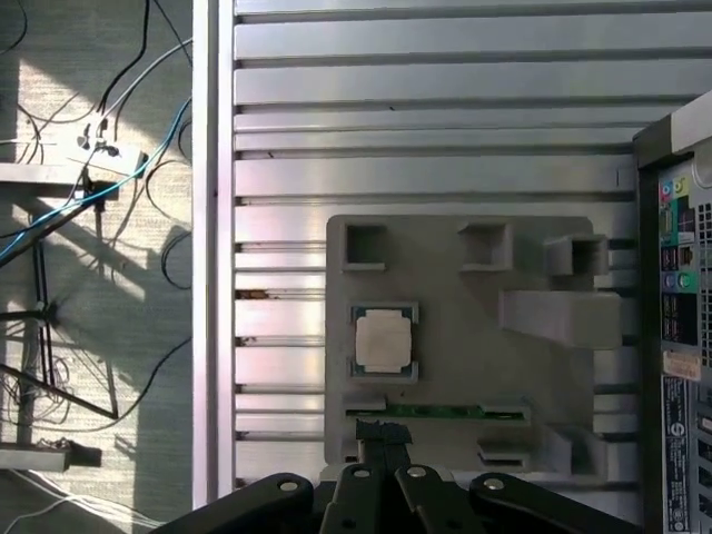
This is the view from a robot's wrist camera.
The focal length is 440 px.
The distance between the lens and pixel (561, 257) is 327 mm.
The z-distance from the camera to pixel (162, 27) is 1251 mm.
In the real scene, pixel (67, 445) and pixel (367, 493) are separated by 1453 mm, point to point.
From the lens, pixel (535, 265) is about 356 mm away.
